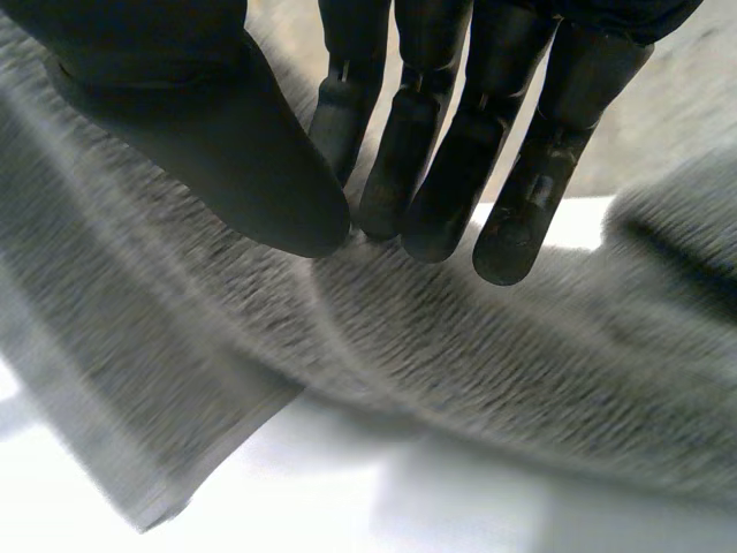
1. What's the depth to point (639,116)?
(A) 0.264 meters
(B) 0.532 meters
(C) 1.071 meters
B
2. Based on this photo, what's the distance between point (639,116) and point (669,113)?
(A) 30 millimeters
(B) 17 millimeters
A
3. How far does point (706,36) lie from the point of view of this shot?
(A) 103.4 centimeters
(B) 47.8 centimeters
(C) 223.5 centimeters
B
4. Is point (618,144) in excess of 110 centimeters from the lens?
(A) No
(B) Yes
A
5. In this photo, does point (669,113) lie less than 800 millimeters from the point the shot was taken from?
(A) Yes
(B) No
A
